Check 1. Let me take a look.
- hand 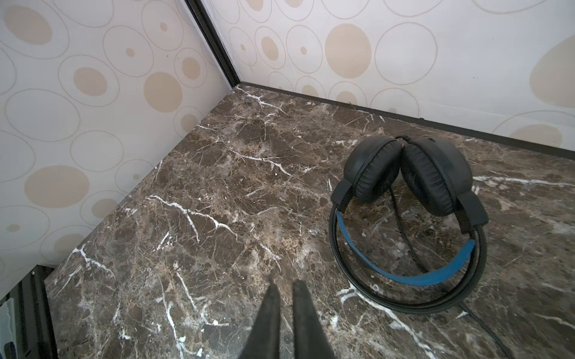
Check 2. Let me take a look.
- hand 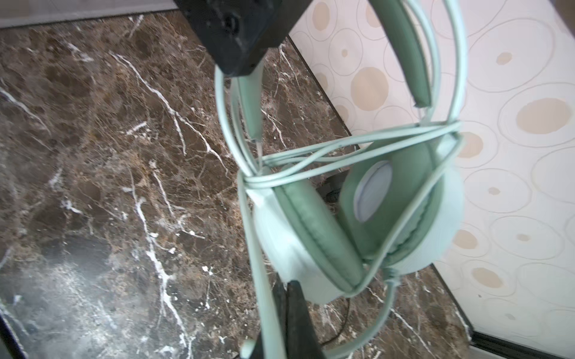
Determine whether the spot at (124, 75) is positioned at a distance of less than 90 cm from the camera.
yes
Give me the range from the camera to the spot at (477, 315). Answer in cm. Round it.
59 cm
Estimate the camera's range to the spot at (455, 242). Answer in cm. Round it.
55 cm
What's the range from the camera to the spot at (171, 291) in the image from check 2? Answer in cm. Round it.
33 cm
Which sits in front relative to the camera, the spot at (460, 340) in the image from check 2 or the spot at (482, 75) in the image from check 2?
the spot at (482, 75) in the image from check 2
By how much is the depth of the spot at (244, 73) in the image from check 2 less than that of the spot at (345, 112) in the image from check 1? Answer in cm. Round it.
38 cm
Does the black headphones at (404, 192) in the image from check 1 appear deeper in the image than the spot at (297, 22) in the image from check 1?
no
